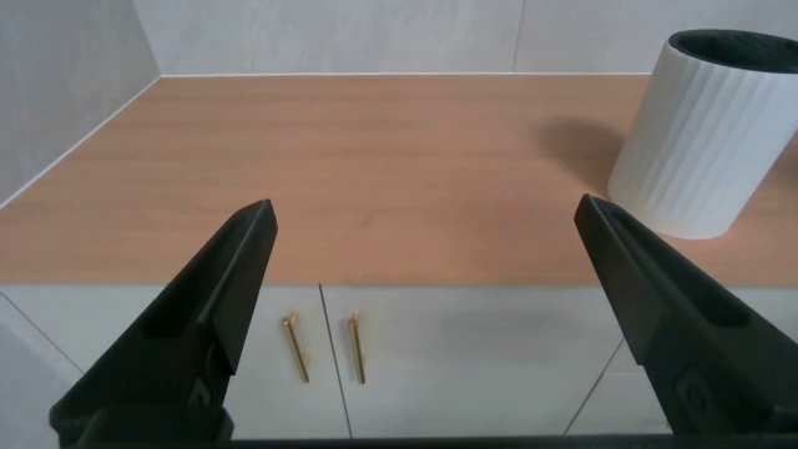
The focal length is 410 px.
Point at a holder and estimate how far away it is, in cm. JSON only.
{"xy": [705, 137], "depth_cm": 42.0}
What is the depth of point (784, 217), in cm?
52.6
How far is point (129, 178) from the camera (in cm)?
59.1
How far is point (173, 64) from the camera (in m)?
0.88
